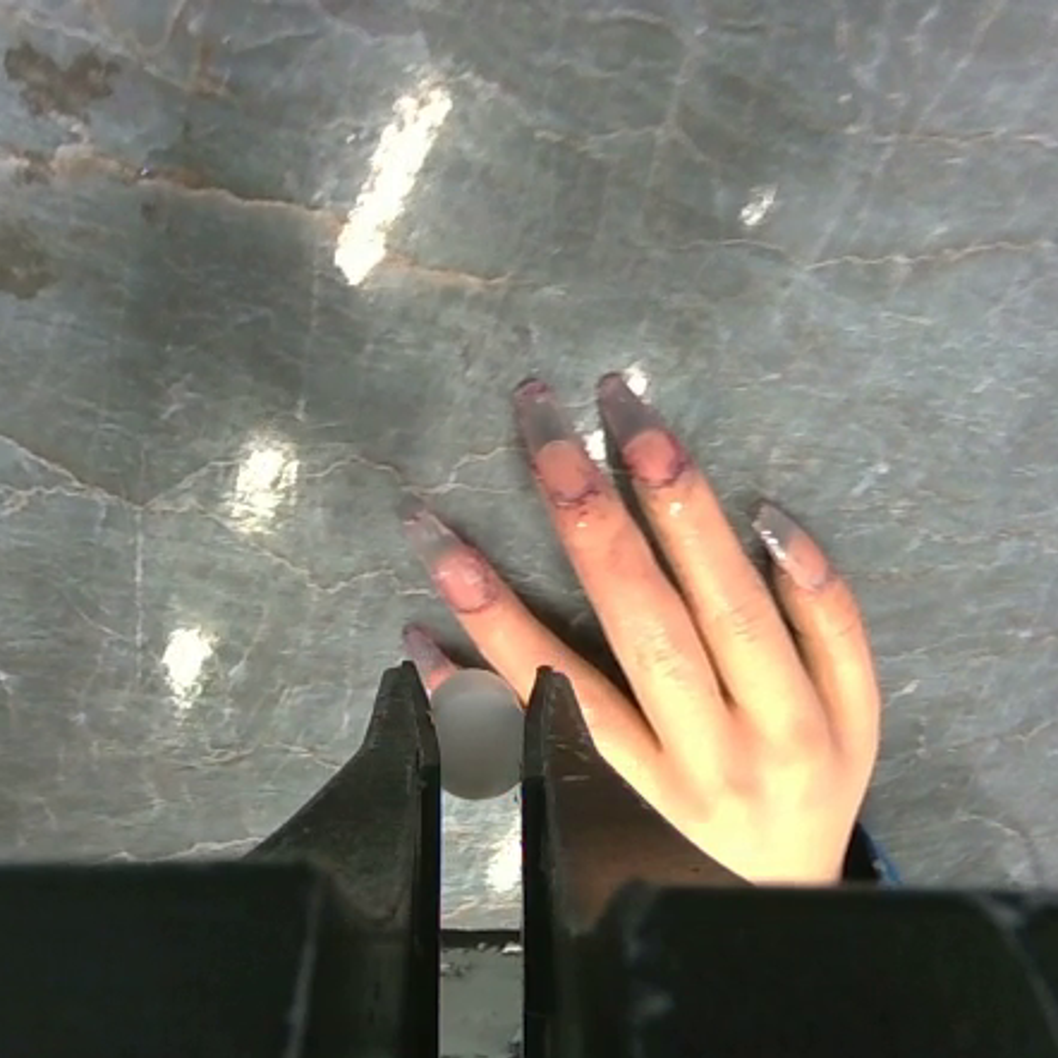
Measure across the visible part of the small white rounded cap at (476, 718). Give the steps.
Actual size ≈ 1.9 cm
Edge pixels: (476, 669), (476, 798)
Apparent size = 798 - 669 = 129 px
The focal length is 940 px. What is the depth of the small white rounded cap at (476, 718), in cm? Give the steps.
Depth = focal length * actual size / apparent size = 940 * 1.9 / 129 = 13.8 cm
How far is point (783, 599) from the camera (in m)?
0.22
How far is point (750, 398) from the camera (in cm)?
19.6
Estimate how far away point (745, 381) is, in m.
0.19
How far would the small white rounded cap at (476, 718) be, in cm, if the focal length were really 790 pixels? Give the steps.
Depth = focal length * actual size / apparent size = 790 * 1.9 / 129 = 11.6 cm
